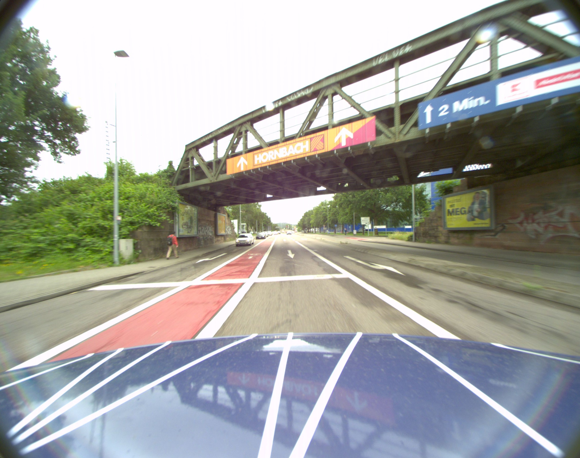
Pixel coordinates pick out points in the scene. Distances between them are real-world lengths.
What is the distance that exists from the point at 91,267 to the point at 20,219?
245 inches

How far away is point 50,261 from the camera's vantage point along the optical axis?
350 inches

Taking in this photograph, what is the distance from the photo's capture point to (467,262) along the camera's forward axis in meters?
9.16

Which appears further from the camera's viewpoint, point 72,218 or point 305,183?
point 305,183

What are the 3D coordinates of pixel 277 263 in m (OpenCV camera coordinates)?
(-0.71, 1.63, 10.38)

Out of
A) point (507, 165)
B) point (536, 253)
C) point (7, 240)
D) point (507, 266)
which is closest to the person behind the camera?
point (507, 266)

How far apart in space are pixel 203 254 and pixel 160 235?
11.0 feet

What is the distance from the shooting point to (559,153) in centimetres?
1072

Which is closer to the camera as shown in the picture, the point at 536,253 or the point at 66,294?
the point at 66,294

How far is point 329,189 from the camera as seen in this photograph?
697 inches

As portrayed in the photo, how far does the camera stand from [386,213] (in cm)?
3818

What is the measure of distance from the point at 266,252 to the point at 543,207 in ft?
53.5

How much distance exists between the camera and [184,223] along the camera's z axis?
1640 centimetres

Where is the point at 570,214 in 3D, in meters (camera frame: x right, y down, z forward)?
(13.19, -0.82, 9.64)

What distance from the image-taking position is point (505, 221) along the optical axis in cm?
1240

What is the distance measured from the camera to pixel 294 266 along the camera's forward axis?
356 inches

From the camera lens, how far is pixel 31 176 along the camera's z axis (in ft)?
48.5

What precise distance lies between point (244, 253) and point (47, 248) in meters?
10.3

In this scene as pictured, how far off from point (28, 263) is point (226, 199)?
1527 cm

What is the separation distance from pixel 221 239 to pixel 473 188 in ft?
86.0

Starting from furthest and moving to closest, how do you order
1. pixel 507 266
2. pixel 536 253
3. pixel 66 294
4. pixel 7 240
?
pixel 536 253, pixel 7 240, pixel 507 266, pixel 66 294

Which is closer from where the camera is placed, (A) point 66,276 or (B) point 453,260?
(A) point 66,276

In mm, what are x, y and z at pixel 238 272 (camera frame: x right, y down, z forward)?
(-2217, 1719, 8563)
